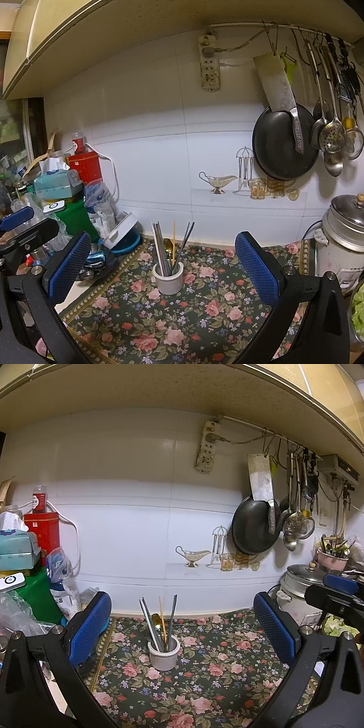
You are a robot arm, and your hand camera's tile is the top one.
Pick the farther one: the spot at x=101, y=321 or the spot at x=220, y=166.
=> Looking at the spot at x=101, y=321 and the spot at x=220, y=166, the one further back is the spot at x=220, y=166.
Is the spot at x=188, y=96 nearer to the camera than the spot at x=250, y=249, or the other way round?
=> For the spot at x=250, y=249 versus the spot at x=188, y=96, closer to the camera is the spot at x=250, y=249.
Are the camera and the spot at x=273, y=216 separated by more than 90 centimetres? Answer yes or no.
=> no
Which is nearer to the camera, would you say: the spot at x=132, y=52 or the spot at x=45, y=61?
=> Of the spot at x=45, y=61 and the spot at x=132, y=52, the one nearer the lens is the spot at x=45, y=61.
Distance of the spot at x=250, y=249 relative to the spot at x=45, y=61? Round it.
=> A straight line from the spot at x=45, y=61 to the spot at x=250, y=249 would be 76 centimetres long.
